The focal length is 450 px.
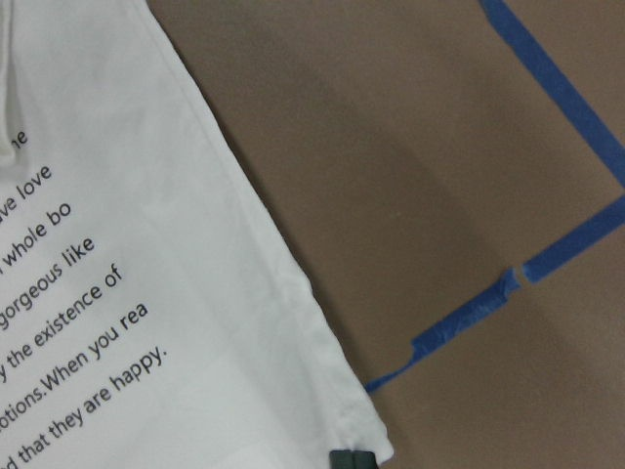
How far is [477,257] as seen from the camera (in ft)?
0.666

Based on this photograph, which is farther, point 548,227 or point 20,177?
point 20,177

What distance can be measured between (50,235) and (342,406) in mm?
171

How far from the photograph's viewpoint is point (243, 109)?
0.718ft

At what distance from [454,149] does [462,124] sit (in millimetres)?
11

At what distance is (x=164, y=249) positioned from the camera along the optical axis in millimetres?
223

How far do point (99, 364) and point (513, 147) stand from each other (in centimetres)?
22.6

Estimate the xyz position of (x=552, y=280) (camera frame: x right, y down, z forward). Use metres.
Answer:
(0.105, 0.021, 0.198)

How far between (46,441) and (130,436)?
50 mm

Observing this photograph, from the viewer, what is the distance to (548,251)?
0.649 ft

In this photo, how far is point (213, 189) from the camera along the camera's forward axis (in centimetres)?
21.7

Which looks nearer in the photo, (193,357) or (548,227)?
(548,227)

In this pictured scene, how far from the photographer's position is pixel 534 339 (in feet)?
0.656

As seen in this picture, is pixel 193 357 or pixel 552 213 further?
pixel 193 357

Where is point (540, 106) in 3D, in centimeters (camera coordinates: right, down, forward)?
(9.9, -5.5, 19.6)

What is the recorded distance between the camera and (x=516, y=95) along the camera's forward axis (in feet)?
0.650

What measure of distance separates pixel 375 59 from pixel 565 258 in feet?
0.403

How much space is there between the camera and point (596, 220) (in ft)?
0.636

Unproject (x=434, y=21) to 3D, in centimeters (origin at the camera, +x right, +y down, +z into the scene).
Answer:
(5.4, -9.5, 20.3)

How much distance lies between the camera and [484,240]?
0.202 meters

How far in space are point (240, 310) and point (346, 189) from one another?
0.247 ft
